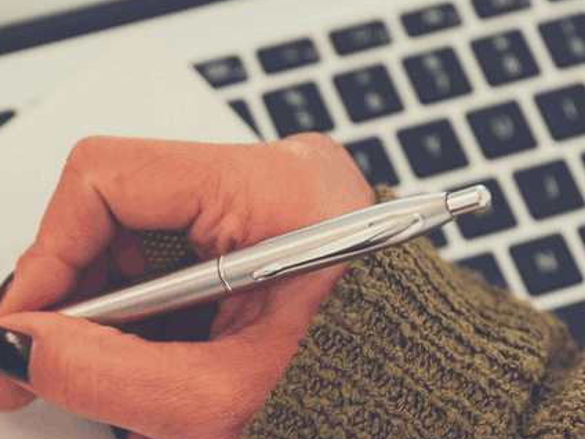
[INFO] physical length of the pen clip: 40mm.
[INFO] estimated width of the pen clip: 5mm.
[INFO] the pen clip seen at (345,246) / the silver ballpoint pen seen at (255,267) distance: 20mm.
